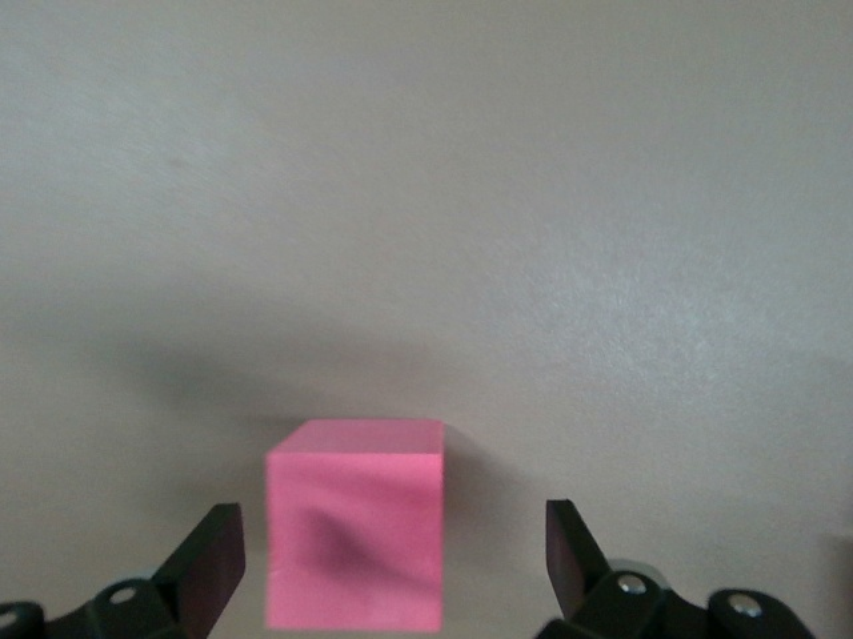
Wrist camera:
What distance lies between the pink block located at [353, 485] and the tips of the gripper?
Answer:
0.6 in
